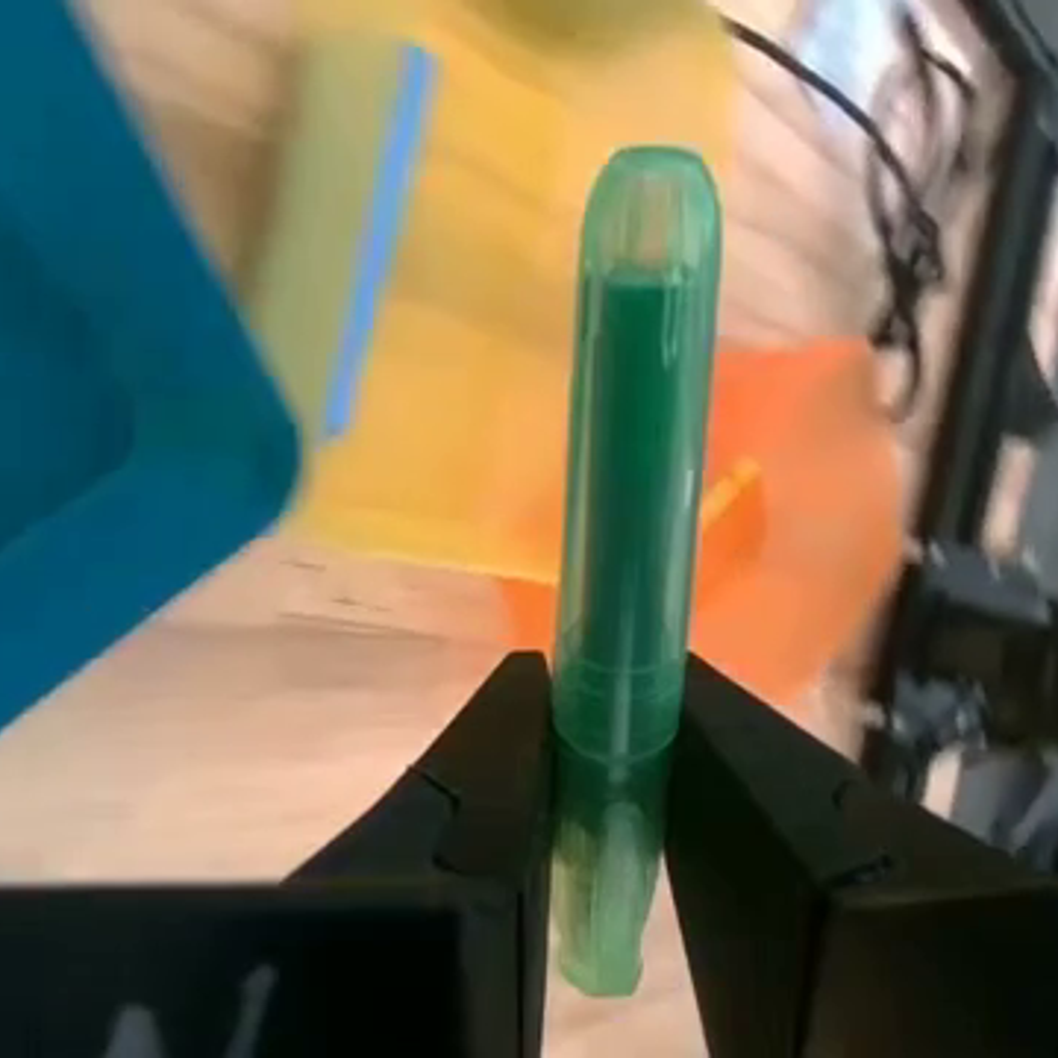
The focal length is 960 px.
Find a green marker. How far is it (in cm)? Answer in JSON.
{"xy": [627, 442], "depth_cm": 7.6}
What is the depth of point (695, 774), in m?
0.083
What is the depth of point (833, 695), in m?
0.581
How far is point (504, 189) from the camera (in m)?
0.334
